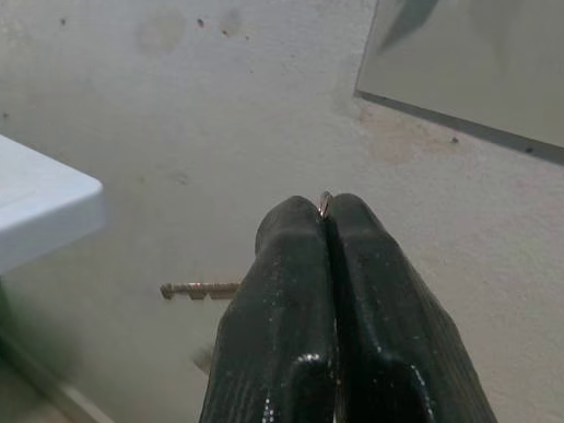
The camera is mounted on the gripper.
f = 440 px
The spot at [144, 278] or the spot at [308, 300], farther from camera?
A. the spot at [144, 278]
B. the spot at [308, 300]
A
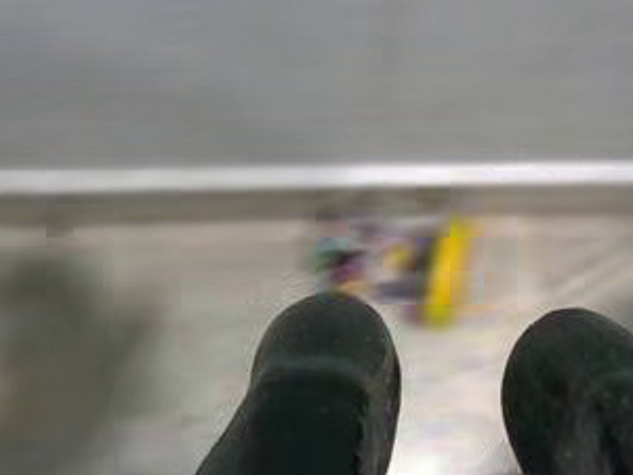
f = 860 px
The spot at [345, 257] or the spot at [295, 448], farther from camera?
A. the spot at [295, 448]
B. the spot at [345, 257]
B
